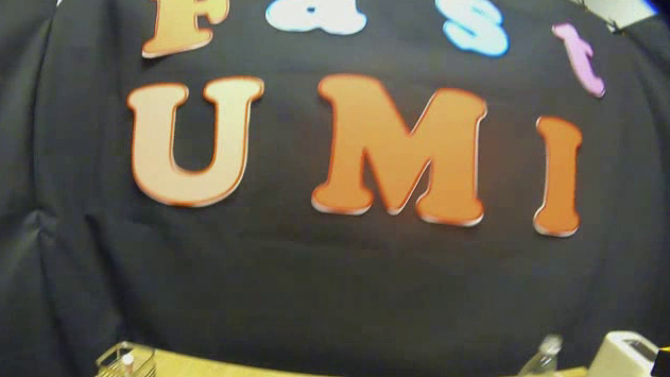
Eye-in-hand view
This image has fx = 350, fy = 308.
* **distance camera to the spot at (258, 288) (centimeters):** 68.0
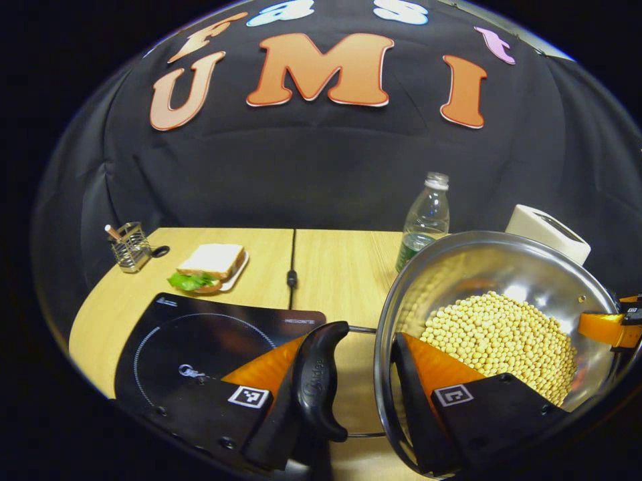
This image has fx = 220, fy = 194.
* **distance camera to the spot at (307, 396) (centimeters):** 7.1
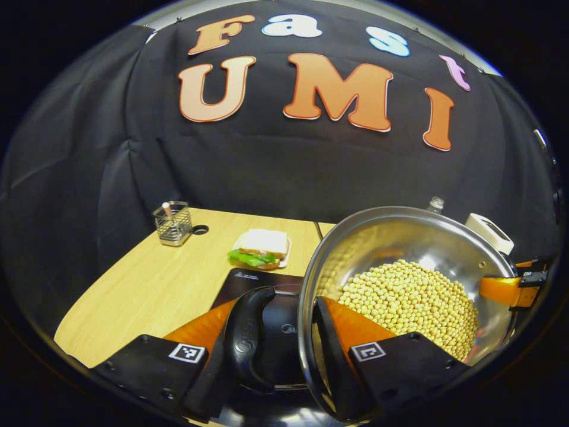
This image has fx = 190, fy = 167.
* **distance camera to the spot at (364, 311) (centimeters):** 15.7
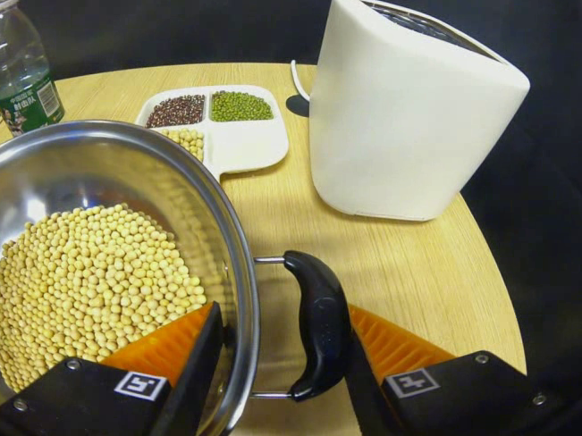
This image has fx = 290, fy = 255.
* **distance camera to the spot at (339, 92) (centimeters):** 16.1
